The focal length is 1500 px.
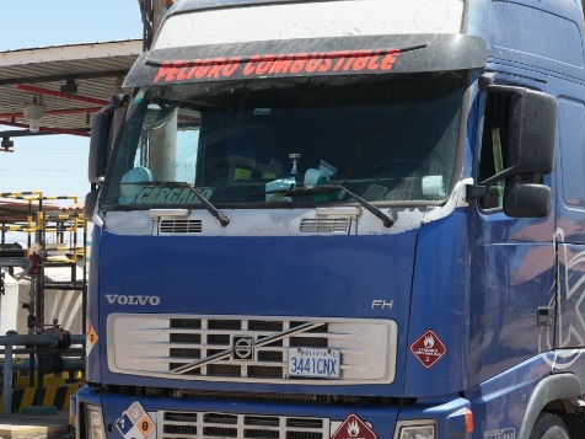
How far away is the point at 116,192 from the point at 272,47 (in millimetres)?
1205

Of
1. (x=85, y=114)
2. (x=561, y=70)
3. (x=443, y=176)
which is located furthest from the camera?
(x=85, y=114)

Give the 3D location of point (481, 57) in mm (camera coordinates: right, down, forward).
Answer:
(1024, -883, 8110)

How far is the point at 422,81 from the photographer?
8.16 m

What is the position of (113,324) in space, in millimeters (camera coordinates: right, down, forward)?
(-985, 578, 8446)

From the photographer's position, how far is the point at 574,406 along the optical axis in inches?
359

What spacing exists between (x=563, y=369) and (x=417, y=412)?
155cm

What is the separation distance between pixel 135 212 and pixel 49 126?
14.6 m

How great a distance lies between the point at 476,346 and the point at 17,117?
49.3 ft

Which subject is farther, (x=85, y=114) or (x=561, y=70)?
(x=85, y=114)

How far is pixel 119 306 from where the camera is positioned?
8402mm

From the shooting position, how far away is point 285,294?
7.92m

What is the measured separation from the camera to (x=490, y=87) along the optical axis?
8201 millimetres

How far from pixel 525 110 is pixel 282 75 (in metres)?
1.38

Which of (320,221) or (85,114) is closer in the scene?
(320,221)

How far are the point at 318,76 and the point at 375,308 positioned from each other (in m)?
1.41

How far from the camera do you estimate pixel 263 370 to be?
314 inches

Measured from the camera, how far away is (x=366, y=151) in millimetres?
8085

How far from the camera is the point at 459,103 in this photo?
8062 millimetres

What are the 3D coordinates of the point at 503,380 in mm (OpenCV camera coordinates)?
(1153, 883, 8178)

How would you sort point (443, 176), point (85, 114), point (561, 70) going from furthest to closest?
point (85, 114) → point (561, 70) → point (443, 176)

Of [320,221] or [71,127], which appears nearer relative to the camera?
[320,221]

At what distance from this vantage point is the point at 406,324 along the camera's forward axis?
7.68 metres
